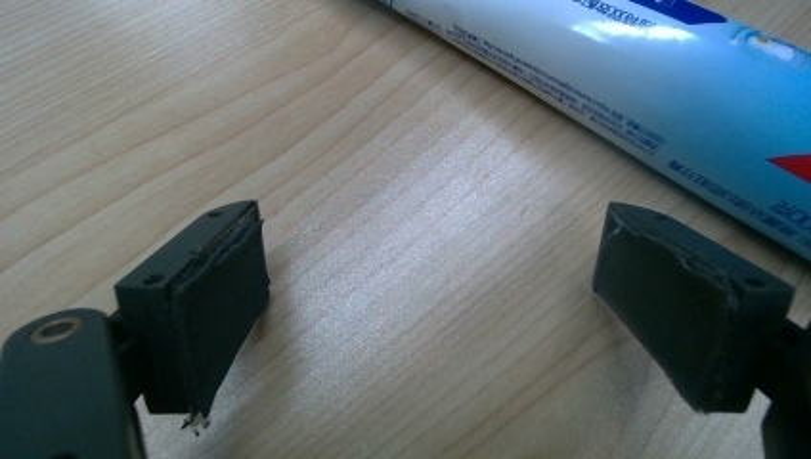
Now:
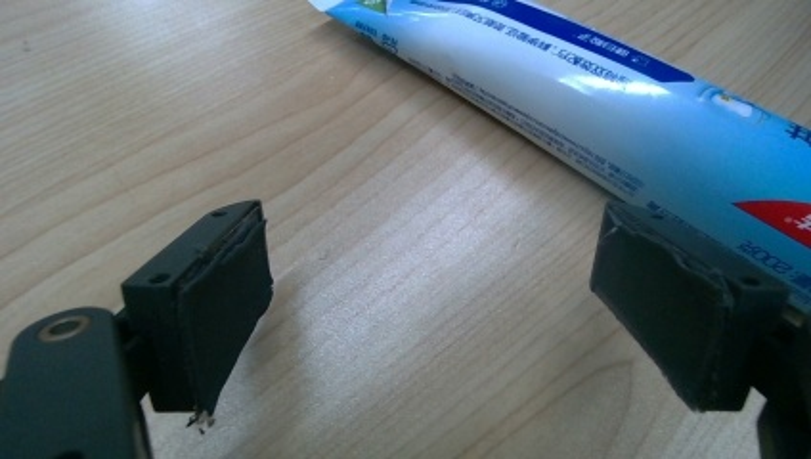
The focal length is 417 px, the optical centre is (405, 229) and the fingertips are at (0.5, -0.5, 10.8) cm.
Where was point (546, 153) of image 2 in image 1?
[556, 111]
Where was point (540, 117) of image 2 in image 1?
[551, 71]
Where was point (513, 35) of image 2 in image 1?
out of view
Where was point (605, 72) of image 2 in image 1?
[625, 16]
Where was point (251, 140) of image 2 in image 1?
[237, 105]
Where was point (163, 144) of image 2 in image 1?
[142, 111]
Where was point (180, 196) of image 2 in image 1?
[162, 166]
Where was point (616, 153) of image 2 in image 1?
[636, 109]
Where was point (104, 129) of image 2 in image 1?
[78, 96]
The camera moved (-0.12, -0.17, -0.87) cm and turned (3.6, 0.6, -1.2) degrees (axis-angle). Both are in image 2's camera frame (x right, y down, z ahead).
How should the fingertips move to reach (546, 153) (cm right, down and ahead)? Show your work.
In image 1: (556, 111)
Lens distortion: small
With the camera's turn undone = (556, 111) rotated by (-3.6, -0.6, 1.2) degrees = (551, 142)
Shift in y = 142 - 153 = -11 px
Pixels from centre = 142 - 229 = -87 px
Depth = (focal length · move down - pixels from centre · move ahead) / shift = (417 · (-0.17) - (-87) · (-0.87)) / (-11) = (-70.89 - 75.69) / (-11) = -146.58 / (-11) = 13.3 cm
Right of the camera = (x - centre x) · depth / focal length = (546 - 405) · 13.3 / 417 = 4.5 cm
Down from the camera = (y - centre y) · depth / focal length = (153 - 229) · 13.3 / 417 = -2.4 cm
Offset = (right, down, depth) - fingertips = (4.5, -2.4, 13.3) - (0.5, -0.5, 10.8) = (4.0, -1.9, 2.5) cm
Between the fingers? no
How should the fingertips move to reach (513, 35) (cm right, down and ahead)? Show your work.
In image 1: out of view, so can't triangulate
Depth by eye ≈ 12.5 cm
Right of the camera = (x - centre x) · depth / focal length = (513 - 405) · 12.5 / 417 = 3.2 cm
Down from the camera = (y - centre y) · depth / focal length = (35 - 229) · 12.5 / 417 = -5.8 cm
Offset = (right, down, depth) - fingertips = (3.2, -5.8, 12.5) - (0.5, -0.5, 10.8) = (2.7, -5.3, 1.7) cm
Between the fingers? no
